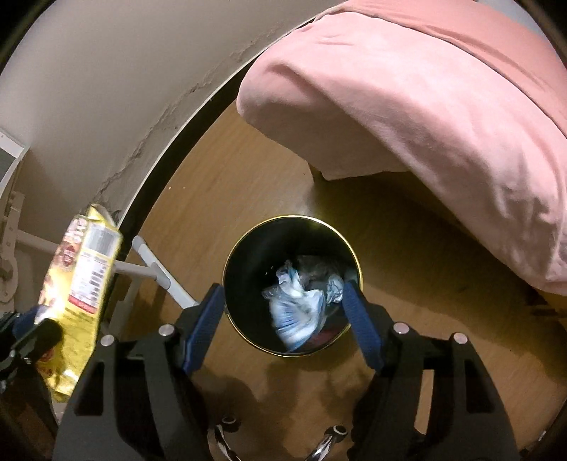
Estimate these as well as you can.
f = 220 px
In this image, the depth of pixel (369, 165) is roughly two hundred eighty-three millimetres.
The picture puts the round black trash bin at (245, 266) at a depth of four hundred thirty-nine millimetres.
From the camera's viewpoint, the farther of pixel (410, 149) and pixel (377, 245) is pixel (377, 245).
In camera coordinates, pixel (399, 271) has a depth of five hundred twenty-seven millimetres.
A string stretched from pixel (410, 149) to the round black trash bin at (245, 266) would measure three hundred sixty-three millimetres.
